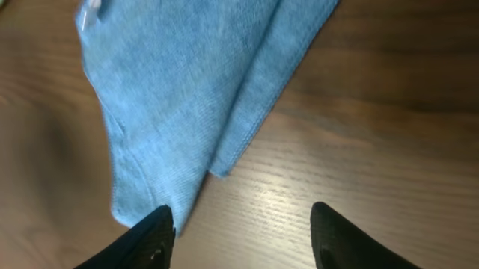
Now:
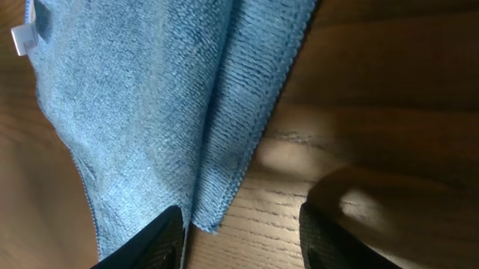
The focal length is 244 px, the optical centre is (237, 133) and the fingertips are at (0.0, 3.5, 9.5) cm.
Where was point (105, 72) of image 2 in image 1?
[163, 54]
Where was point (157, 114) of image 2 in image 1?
[207, 86]
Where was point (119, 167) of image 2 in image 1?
[157, 125]
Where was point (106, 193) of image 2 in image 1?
[136, 147]
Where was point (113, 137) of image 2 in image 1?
[155, 102]
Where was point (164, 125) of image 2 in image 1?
[210, 94]
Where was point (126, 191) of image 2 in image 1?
[156, 145]
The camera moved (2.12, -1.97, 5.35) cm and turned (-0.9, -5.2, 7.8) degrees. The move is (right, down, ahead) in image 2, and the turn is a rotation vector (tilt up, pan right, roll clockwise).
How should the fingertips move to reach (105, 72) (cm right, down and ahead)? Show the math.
Match in image 1: (163, 54)
Lens distortion: small
Corrected for the turn = (163, 54) rotated by (0.9, 5.2, -7.8) degrees = (176, 61)
Disparity in x = 176 - 105 = 71 px
Pixels from centre = 176 - 237 = -61 px
Depth = (focal length · move right - pixels from centre · move ahead) / disparity = (244 · 2.12 - (-61) · 5.35) / 71 = (517.28 - (-326.35)) / 71 = 843.63 / 71 = 11.9 cm
Right of the camera = (x - centre x) · depth / focal length = (105 - 237) · 11.9 / 244 = -6.4 cm
Down from the camera = (y - centre y) · depth / focal length = (72 - 133) · 11.9 / 244 = -3.0 cm
From the fingertips = (right, down, depth) - fingertips = (-6.4, -3.0, 11.9) - (0.0, 3.5, 9.5) = (-6.4, -6.5, 2.4) cm
Between the fingers? no
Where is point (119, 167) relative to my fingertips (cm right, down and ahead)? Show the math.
Match in image 1: (157, 125)
Lens distortion: small
Corrected for the turn = (157, 125) rotated by (0.9, 5.2, -7.8) degrees = (180, 131)
Disparity in x = 180 - 119 = 61 px
Pixels from centre = 180 - 237 = -57 px
Depth = (focal length · move right - pixels from centre · move ahead) / disparity = (244 · 2.12 - (-57) · 5.35) / 61 = (517.28 - (-304.95)) / 61 = 822.23 / 61 = 13.5 cm
Right of the camera = (x - centre x) · depth / focal length = (119 - 237) · 13.5 / 244 = -6.5 cm
Down from the camera = (y - centre y) · depth / focal length = (167 - 133) · 13.5 / 244 = 1.9 cm
From the fingertips = (right, down, depth) - fingertips = (-6.5, 1.9, 13.5) - (0.0, 3.5, 9.5) = (-6.5, -1.6, 4.0) cm
Between the fingers? no
